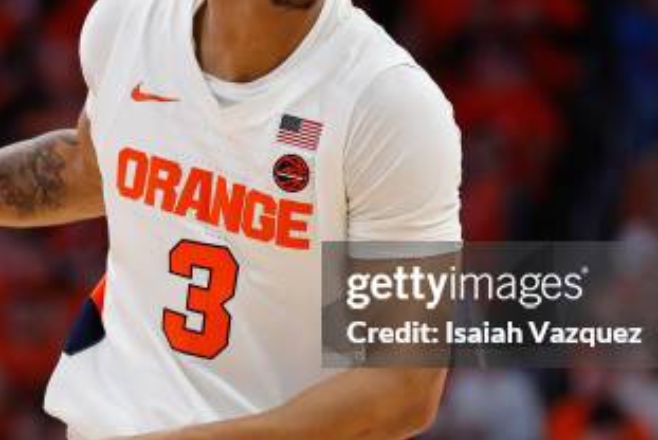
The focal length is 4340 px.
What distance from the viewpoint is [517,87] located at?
23.1 metres

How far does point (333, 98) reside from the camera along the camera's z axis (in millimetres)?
8501

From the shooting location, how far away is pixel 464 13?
24362 millimetres

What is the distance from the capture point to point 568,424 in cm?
2015

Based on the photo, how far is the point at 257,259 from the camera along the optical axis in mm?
8587

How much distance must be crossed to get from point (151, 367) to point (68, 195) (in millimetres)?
1302

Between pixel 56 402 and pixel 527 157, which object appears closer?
pixel 56 402

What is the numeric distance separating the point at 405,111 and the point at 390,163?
0.11 meters

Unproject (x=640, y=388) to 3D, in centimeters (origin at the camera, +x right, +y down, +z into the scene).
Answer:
(143, 77, 2005)

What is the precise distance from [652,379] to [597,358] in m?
0.98

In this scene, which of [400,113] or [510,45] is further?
[510,45]

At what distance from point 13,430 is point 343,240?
12.8 m

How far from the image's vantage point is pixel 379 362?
8135 millimetres

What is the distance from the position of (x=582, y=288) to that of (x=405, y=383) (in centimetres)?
337

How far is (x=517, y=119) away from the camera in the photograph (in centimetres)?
2303

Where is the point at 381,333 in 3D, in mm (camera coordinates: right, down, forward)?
(99, 211, 8119)

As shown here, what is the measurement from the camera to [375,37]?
28.6 ft

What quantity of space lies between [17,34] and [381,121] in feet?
55.1

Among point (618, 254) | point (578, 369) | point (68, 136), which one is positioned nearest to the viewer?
point (68, 136)

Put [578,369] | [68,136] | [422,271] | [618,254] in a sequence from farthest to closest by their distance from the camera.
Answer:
[578,369]
[618,254]
[68,136]
[422,271]

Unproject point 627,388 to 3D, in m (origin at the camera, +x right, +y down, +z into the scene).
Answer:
(1.38, 0.78, 20.09)

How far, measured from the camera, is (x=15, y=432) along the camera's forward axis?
21.2 metres

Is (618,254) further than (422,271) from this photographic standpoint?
Yes
